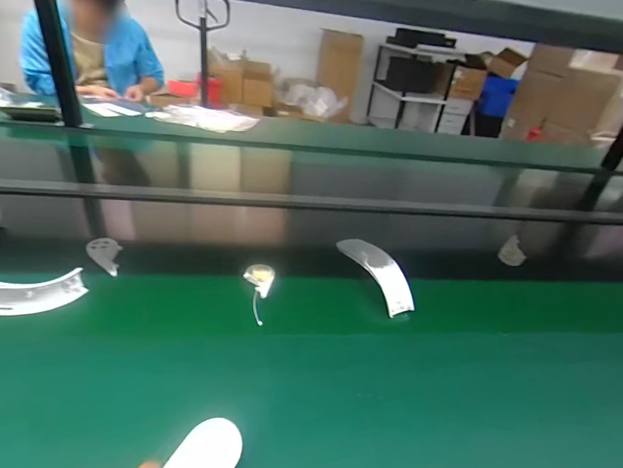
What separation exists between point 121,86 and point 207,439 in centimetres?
161.4

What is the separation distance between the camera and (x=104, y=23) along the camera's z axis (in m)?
1.35

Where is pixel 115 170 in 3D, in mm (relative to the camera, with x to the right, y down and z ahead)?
(-970, -315, 1720)

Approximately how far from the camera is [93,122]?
110.5 centimetres

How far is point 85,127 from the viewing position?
42.54 inches

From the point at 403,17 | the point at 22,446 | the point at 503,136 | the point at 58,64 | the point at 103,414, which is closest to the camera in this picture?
the point at 22,446

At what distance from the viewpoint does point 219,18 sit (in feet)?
8.09

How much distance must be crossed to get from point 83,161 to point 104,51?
544mm

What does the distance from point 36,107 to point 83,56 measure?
17.52 inches

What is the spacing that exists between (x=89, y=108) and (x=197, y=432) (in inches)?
51.55

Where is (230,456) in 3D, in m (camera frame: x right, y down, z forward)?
(-0.073, 0.201, 0.313)

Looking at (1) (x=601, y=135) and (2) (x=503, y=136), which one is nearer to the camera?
(1) (x=601, y=135)

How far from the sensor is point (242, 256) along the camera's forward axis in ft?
4.77

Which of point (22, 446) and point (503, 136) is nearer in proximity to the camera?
point (22, 446)

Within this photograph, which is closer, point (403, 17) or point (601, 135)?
point (403, 17)

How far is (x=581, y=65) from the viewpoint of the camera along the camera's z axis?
1.77m

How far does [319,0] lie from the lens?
3.912 feet

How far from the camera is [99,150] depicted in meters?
1.60

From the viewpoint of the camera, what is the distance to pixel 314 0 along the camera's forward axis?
120.1 centimetres

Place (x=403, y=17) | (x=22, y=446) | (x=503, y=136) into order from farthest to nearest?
1. (x=503, y=136)
2. (x=403, y=17)
3. (x=22, y=446)

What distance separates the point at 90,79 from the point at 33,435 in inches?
58.02

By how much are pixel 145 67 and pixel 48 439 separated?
1.56 metres

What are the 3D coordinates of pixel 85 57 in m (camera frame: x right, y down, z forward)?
(-0.912, -0.713, 1.403)
